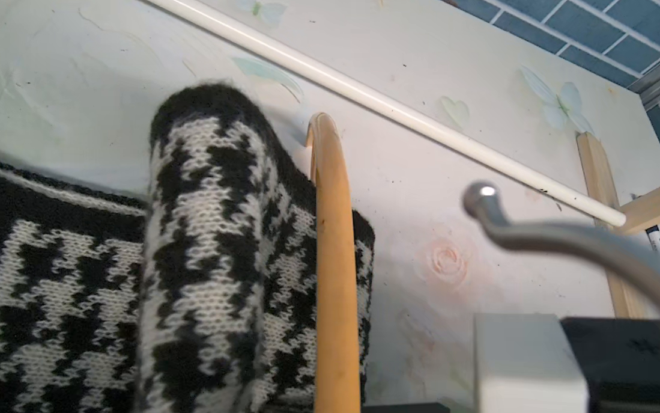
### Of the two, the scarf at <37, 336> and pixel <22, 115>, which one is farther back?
pixel <22, 115>

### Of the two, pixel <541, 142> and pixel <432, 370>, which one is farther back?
pixel <541, 142>

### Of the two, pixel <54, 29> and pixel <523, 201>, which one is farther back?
pixel <523, 201>

